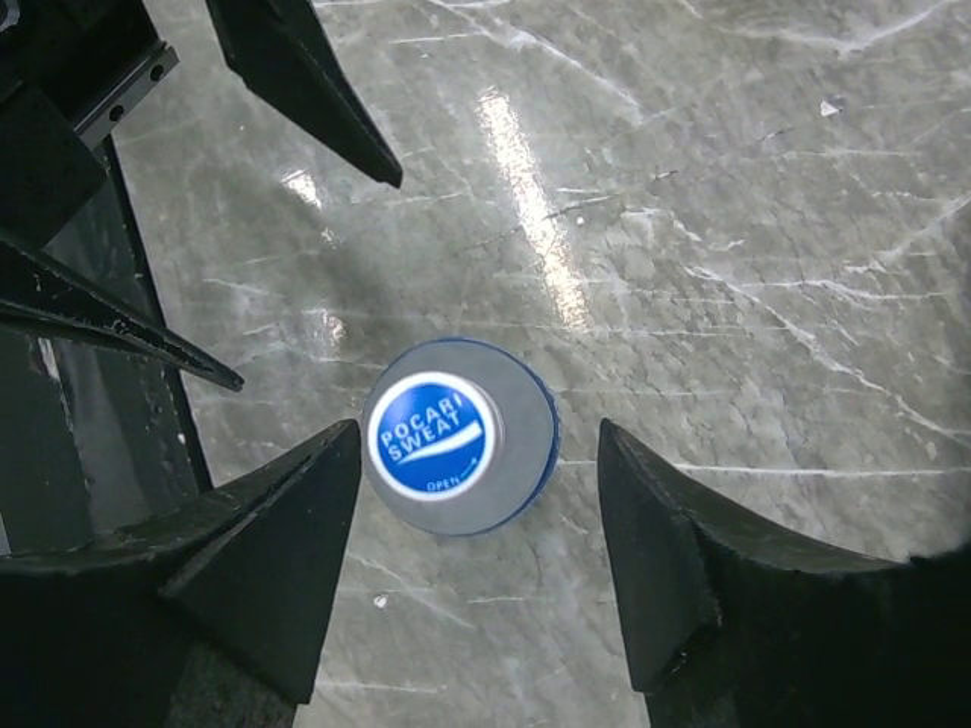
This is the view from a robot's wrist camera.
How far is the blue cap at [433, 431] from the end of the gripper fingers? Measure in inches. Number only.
0.7
